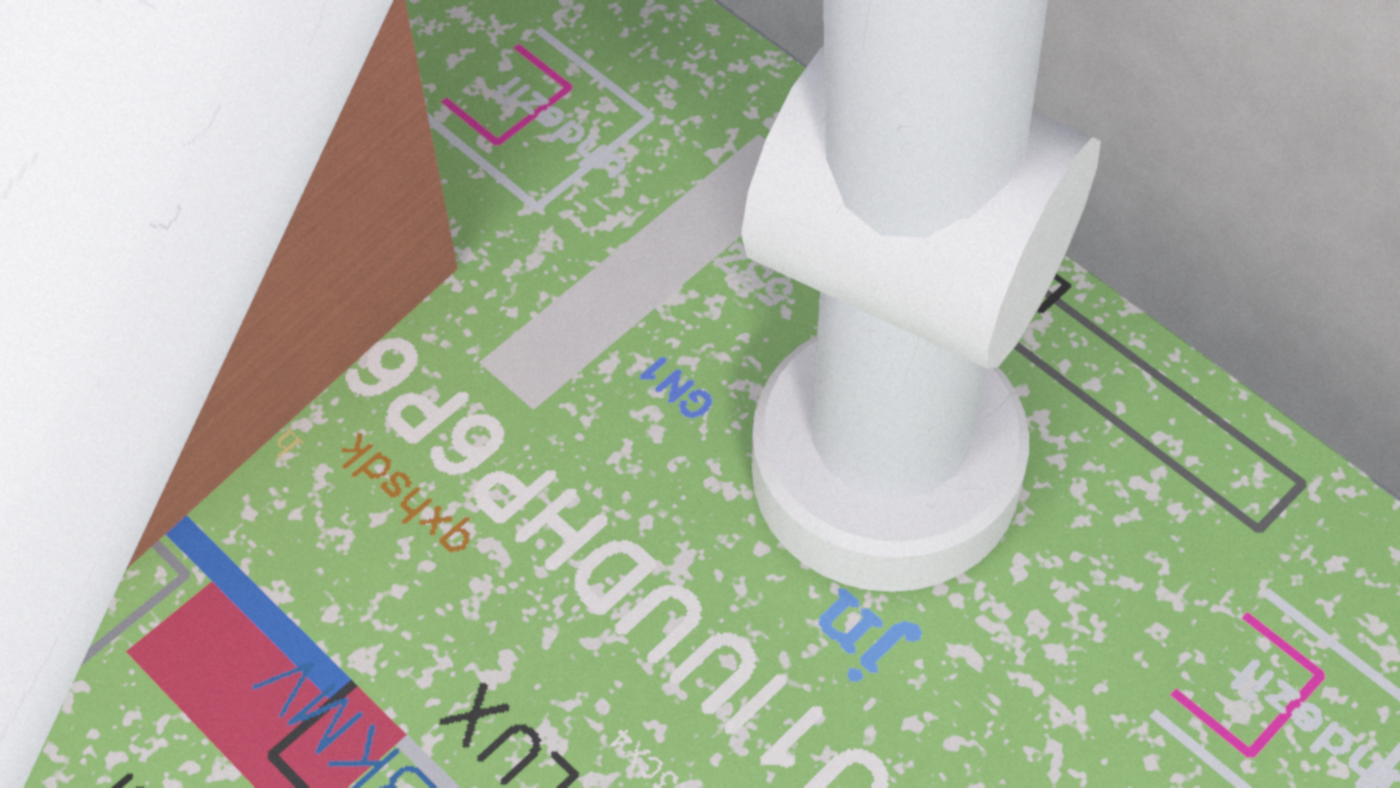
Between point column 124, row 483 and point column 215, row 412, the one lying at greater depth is point column 215, row 412.
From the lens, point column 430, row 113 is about 86.3 centimetres away.
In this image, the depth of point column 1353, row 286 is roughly 123.6 centimetres.
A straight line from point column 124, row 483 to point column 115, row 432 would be 0.6 centimetres long.
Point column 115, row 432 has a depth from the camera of 18.5 centimetres.
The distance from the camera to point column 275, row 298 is 72.9 centimetres.
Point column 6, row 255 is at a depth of 17.3 centimetres.
